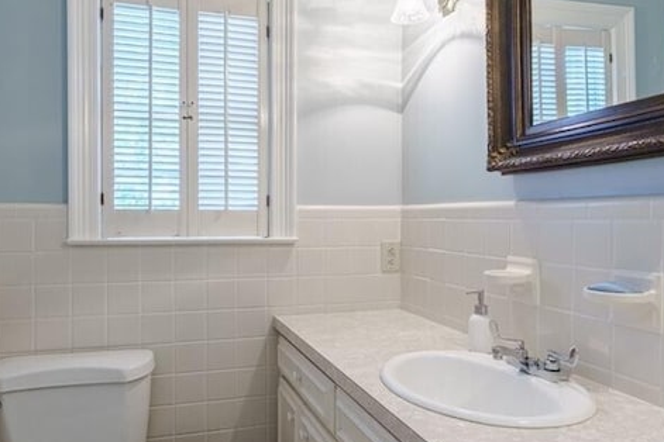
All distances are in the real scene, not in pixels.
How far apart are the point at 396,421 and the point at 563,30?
41.4 inches

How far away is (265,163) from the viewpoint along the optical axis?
6.93 feet

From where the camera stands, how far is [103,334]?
193 centimetres

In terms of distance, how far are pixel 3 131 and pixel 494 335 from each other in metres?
1.67

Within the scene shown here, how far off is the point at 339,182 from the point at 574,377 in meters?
1.15

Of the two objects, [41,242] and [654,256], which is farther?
[41,242]

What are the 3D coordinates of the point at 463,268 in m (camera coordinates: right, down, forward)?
(0.43, 0.16, 1.82)

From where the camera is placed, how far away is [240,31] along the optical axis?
6.75 ft

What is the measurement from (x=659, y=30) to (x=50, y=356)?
1940 mm

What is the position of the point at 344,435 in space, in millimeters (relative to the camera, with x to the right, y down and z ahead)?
(32, 539, 1404)

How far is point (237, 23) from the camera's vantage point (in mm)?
2055

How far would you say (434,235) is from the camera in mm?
2002

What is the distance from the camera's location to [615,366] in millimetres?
1243

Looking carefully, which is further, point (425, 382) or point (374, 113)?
point (374, 113)

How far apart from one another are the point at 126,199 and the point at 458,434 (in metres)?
1.42

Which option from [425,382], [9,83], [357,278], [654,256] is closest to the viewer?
[654,256]

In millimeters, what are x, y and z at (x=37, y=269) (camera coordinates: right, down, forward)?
(-993, 163, 1860)

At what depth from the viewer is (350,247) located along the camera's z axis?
222 centimetres

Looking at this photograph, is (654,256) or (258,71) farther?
(258,71)

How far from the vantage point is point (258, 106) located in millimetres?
2093

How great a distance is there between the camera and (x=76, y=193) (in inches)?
73.8

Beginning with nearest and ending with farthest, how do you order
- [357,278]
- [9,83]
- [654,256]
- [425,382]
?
[654,256]
[425,382]
[9,83]
[357,278]

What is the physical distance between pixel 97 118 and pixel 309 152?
0.77 meters
